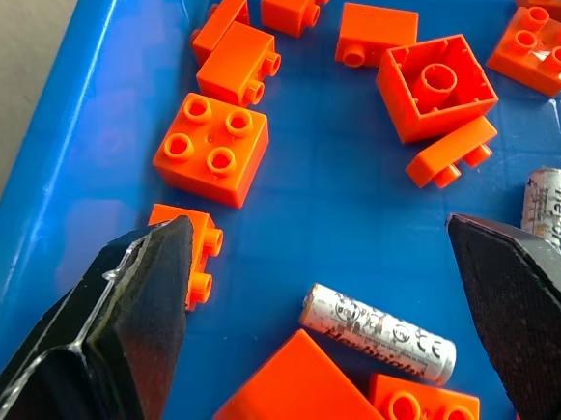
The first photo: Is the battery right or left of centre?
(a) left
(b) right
b
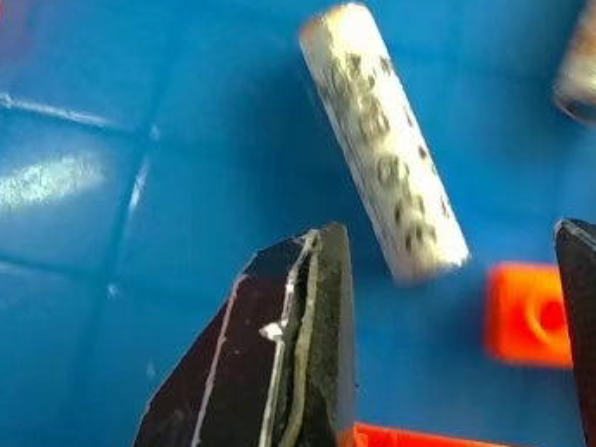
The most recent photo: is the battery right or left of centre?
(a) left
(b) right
b
